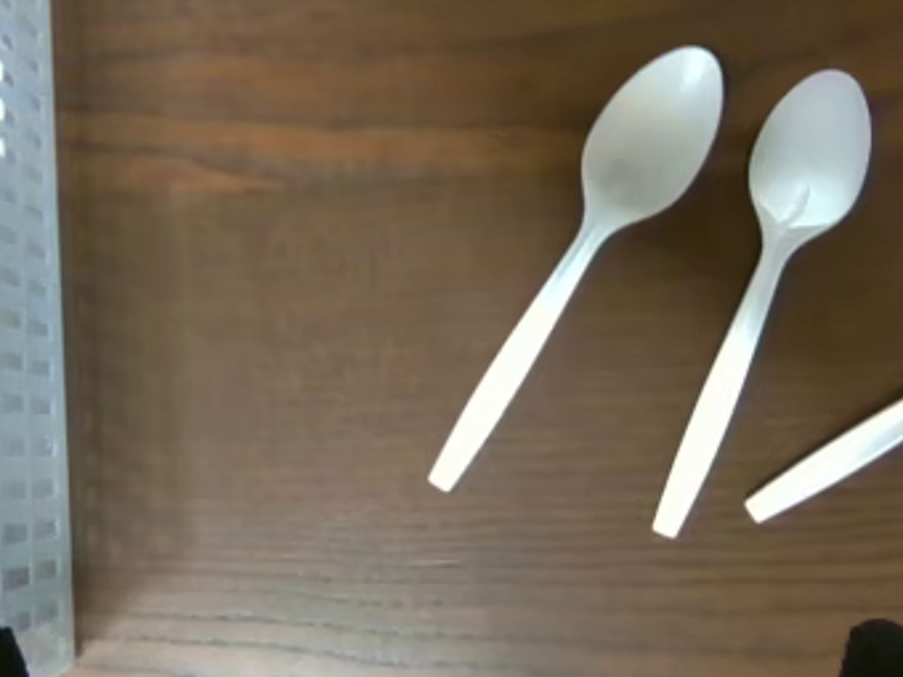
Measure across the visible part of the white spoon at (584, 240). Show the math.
Physical size ≈ 16.5 cm
Endpoints: (431, 470), (708, 55)
Size in the image = √((708 - 431)² + (470 - 55)²) = 499 px
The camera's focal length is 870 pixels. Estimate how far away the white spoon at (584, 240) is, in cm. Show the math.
Distance from the camera = focal length · physical size / size in the image = 870 · 16.5 / 499 = 28.8 cm
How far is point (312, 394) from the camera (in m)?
0.300
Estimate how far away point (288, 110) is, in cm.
30.9
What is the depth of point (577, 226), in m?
0.296
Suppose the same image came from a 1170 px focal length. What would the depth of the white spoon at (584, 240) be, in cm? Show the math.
Distance from the camera = focal length · physical size / size in the image = 1170 · 16.5 / 499 = 38.7 cm
